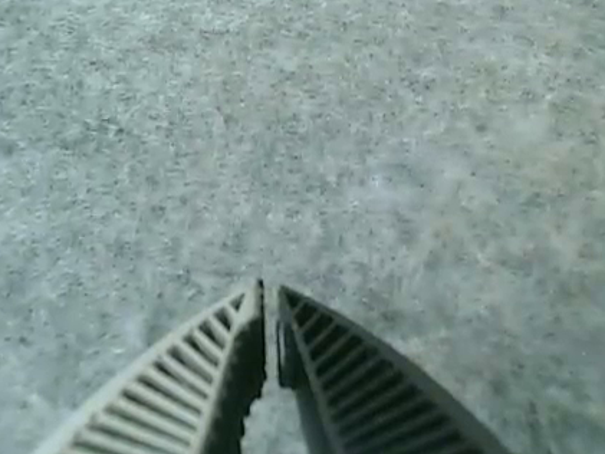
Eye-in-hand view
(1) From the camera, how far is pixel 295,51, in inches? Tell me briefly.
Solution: The depth of pixel 295,51 is 8.3 inches.
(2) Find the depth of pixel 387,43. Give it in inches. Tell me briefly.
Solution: In this image, the depth of pixel 387,43 is roughly 8.3 inches.
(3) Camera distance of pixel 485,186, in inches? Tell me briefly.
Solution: The distance from the camera to pixel 485,186 is 7.5 inches.
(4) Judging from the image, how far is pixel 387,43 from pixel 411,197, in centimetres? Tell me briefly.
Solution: The 3D distance between pixel 387,43 and pixel 411,197 comes to 5.6 centimetres.
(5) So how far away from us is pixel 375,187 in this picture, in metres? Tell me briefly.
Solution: Pixel 375,187 is at a depth of 0.191 metres.
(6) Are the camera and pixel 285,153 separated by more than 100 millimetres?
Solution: yes
